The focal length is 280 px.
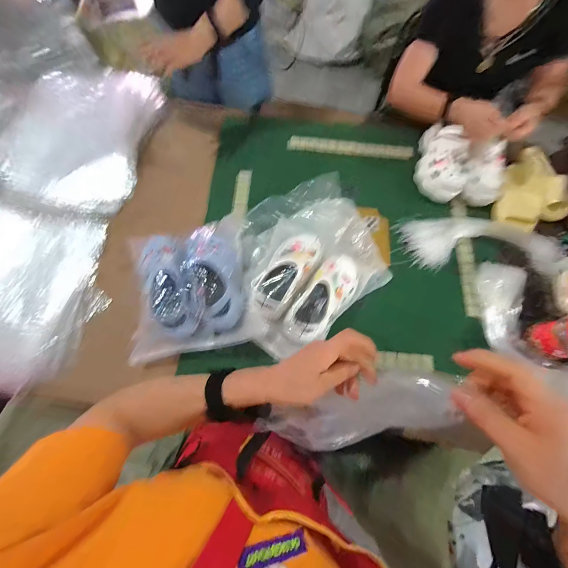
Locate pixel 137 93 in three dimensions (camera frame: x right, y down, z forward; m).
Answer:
(-0.462, -0.600, 0.868)

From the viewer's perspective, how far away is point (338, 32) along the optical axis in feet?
6.55

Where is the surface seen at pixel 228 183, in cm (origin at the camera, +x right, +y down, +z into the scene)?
(-17.9, -32.3, 88.5)

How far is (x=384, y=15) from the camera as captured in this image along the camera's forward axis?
66.27 inches

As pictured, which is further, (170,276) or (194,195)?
(194,195)

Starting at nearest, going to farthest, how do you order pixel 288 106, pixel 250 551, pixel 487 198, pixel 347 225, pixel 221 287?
pixel 250 551
pixel 221 287
pixel 347 225
pixel 487 198
pixel 288 106

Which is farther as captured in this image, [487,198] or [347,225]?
[487,198]

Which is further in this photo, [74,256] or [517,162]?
[517,162]

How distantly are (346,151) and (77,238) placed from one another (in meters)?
0.86

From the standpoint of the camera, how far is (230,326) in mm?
657

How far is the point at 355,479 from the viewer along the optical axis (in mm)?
994

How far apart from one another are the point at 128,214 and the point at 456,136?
98.5 cm

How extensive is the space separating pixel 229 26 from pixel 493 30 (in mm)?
764

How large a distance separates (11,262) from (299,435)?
0.82 metres

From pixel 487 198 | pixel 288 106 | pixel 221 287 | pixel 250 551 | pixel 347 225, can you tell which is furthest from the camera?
pixel 288 106

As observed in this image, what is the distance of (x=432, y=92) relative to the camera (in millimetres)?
882

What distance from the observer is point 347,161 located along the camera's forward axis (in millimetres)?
1040

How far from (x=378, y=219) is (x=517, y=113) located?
444 mm

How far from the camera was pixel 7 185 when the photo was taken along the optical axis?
2.458 ft

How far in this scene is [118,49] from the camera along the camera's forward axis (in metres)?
0.95

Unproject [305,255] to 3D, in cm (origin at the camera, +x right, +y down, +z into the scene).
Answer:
(5.3, -6.9, 67.0)

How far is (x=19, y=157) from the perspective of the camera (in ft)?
2.52

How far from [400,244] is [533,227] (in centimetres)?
40.2
